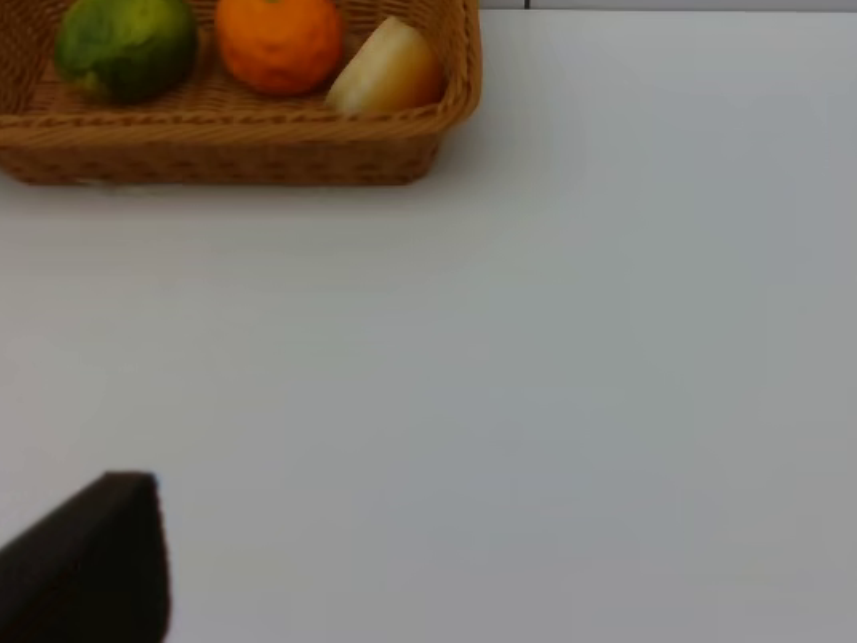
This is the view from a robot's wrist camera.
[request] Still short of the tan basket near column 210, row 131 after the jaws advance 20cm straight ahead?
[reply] Yes
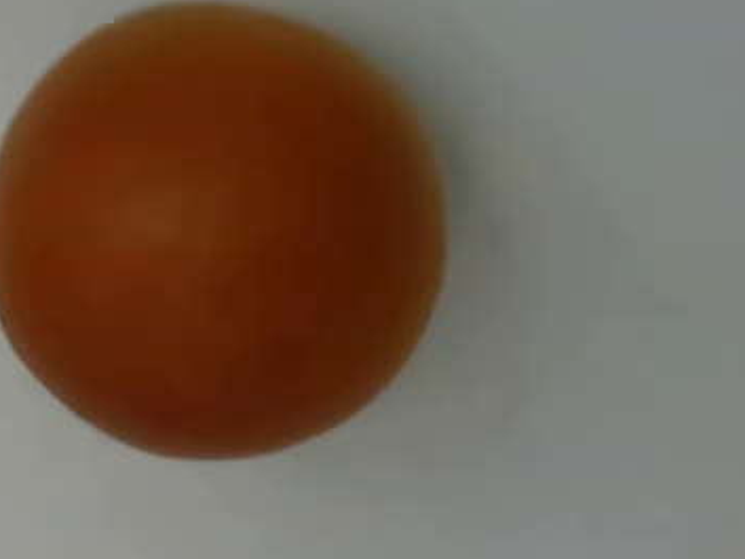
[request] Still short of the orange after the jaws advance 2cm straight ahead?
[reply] Yes
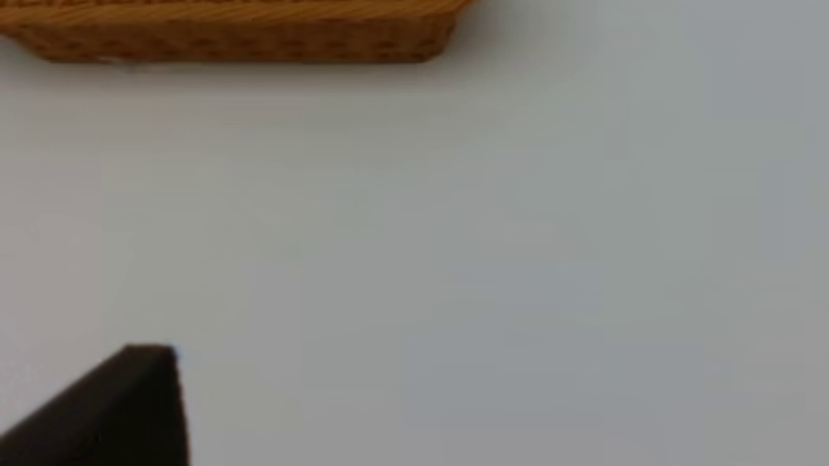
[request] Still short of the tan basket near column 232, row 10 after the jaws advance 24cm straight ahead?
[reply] Yes
